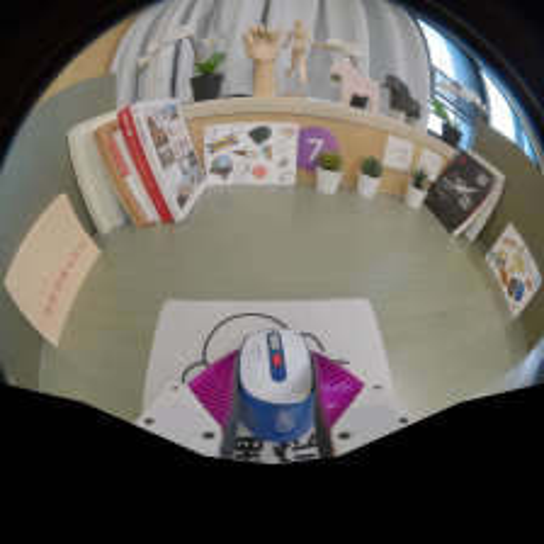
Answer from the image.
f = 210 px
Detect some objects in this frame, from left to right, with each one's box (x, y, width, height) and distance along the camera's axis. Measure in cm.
- book: [114, 129, 46, 94], 31.7 cm
- book: [117, 100, 89, 121], 26.1 cm
- sticker sheet: [204, 121, 95, 64], 42.1 cm
- small potted succulent: [316, 151, 26, 43], 41.1 cm
- small potted succulent: [357, 155, 24, 44], 41.6 cm
- small potted succulent: [406, 168, 24, 41], 40.8 cm

